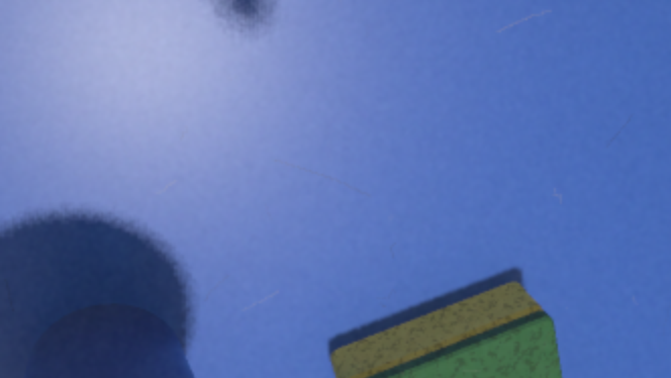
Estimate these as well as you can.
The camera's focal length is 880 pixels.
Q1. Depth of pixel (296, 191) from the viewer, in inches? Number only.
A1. 11.1

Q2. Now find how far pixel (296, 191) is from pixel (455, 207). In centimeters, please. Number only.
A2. 5.8

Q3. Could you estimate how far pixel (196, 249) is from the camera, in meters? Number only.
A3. 0.281

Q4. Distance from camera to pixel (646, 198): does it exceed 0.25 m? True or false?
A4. true

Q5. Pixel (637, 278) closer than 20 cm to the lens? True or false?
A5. false

